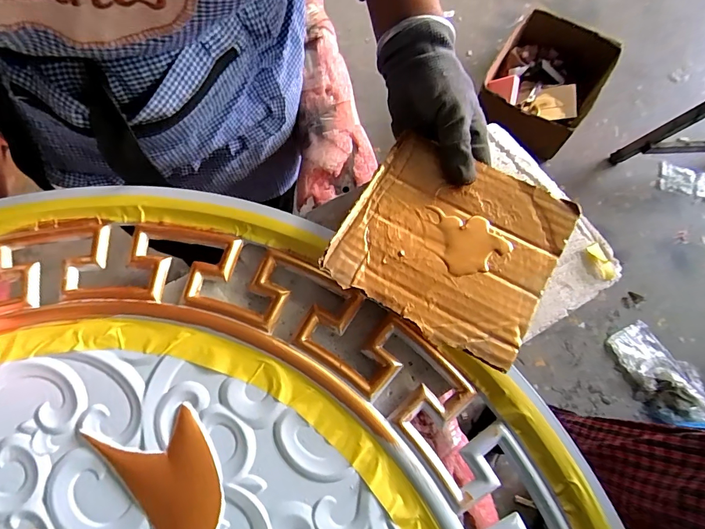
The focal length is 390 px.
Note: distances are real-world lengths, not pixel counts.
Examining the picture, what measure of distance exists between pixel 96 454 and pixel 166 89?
28.3 cm

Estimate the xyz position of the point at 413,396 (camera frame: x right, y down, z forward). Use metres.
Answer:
(0.048, 0.105, 0.314)

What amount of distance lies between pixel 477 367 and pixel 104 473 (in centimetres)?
29.0

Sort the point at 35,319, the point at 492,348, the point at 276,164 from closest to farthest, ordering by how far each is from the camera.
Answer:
the point at 492,348
the point at 35,319
the point at 276,164

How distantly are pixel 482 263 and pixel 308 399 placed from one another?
0.564 ft

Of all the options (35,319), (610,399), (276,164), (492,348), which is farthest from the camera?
(610,399)

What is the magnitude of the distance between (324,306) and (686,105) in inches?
42.60

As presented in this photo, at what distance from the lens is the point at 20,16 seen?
0.675 feet

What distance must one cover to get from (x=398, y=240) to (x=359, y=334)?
0.087 metres

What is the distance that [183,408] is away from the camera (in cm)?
30.1

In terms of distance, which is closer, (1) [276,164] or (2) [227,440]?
(2) [227,440]

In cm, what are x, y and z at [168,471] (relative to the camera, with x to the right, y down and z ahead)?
(-13.4, 15.0, 28.7)

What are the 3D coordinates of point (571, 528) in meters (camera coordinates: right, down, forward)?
(0.163, 0.196, 0.293)

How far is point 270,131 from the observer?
478 millimetres

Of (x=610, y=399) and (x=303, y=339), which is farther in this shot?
(x=610, y=399)

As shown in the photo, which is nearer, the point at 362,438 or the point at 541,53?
the point at 362,438

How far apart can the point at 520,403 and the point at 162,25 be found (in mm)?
355

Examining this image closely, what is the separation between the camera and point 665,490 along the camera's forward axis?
0.394 m

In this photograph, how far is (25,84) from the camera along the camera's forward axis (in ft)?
0.995

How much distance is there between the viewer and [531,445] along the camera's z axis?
0.993 ft

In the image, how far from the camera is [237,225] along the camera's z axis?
34.6 cm

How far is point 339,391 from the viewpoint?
311 millimetres

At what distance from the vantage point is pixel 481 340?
0.944ft
